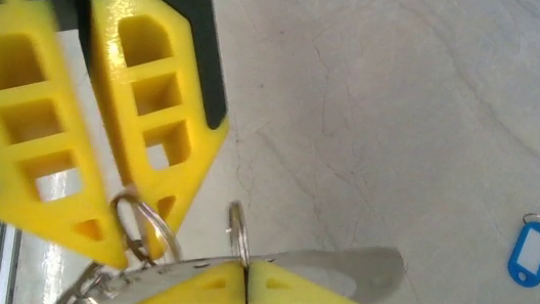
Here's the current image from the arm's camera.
In what sideways direction, relative to this photo, does the blue tag have to be moved to line up with the gripper?
=> left
Will moving the gripper forward by 0.32 metres undershoot the blue tag at the fingertips? (Y/N)
=> N
